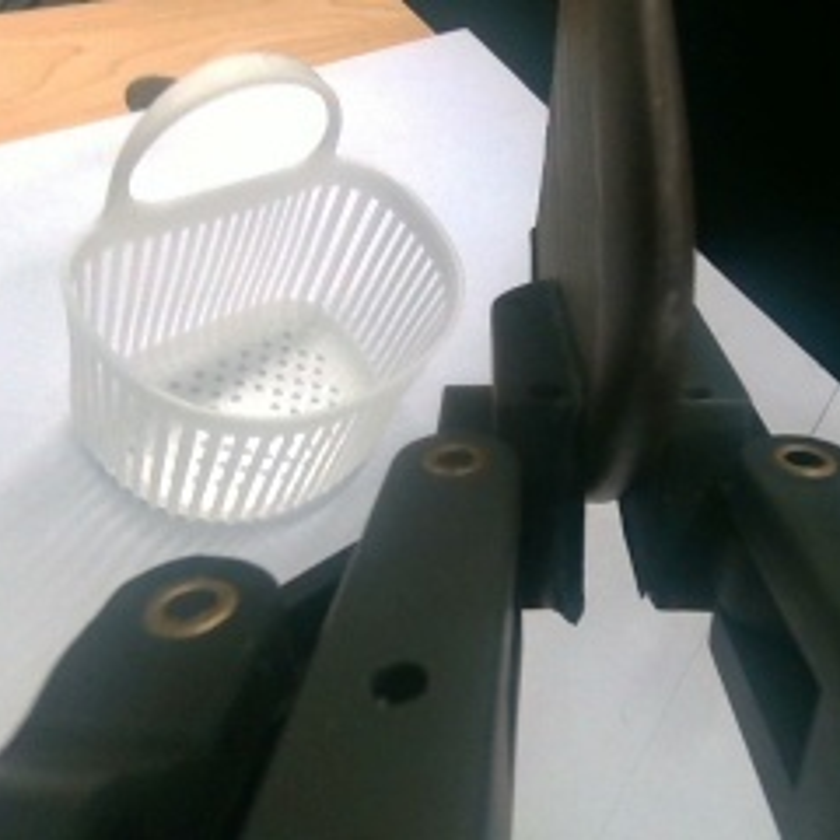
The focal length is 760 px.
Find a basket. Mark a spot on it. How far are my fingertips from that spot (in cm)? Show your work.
Where the fingertips would meet: pixel (569, 387), depth ≈ 10.8 cm
Basket: pixel (260, 292), depth ≈ 33.4 cm
Ahead = object depth − fingertip depth = 33.4 − 10.8 = 22.6 cm
Right of the fingertips ≈ -12.6 cm
Down from the fingertips ≈ -5.2 cm
Total distance = √(ahead² + right² + down²) = √(22.6² + (-12.6)² + (-5.2)²) = 26.4 cm
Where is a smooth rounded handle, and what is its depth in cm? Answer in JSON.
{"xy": [243, 71], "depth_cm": 22.4}
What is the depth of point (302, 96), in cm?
44.8
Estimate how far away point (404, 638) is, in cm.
5.8
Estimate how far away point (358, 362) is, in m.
0.360
